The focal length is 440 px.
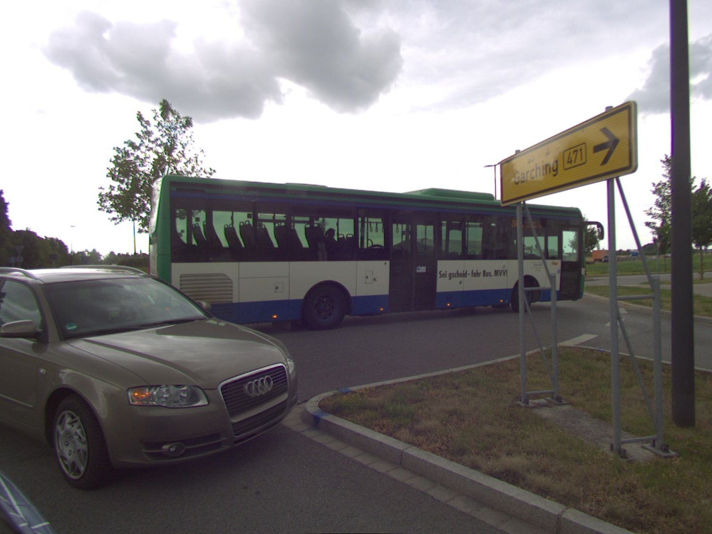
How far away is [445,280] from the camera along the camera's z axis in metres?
10.6

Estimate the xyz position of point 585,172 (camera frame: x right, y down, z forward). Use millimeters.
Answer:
(1726, -686, 3331)

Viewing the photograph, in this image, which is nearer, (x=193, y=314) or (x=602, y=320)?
(x=193, y=314)

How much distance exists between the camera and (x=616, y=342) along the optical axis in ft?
25.1

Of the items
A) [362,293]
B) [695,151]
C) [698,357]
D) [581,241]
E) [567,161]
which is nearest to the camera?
[695,151]

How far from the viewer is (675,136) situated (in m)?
2.72

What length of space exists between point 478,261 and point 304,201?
470cm

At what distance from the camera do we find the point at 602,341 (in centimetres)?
785

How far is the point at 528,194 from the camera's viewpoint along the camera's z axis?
410cm

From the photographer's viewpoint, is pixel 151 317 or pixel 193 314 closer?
pixel 151 317

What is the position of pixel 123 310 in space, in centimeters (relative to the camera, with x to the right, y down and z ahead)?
(-246, 44, 470)

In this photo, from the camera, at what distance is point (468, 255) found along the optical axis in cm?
1083

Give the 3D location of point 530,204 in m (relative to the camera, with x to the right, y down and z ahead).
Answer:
(4.69, -1.64, 11.93)

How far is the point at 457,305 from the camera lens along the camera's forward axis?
35.5 ft

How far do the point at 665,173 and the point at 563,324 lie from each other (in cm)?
777

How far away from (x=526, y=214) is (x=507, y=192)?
314 inches

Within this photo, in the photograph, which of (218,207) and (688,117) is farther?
(218,207)

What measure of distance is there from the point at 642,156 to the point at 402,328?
23.2 feet

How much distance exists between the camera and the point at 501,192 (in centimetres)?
433

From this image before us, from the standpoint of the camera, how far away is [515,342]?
770 centimetres

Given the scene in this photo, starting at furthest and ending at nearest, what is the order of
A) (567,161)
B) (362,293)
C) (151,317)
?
1. (362,293)
2. (151,317)
3. (567,161)

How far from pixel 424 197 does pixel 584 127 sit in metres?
7.00

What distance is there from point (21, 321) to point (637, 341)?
8.78 metres
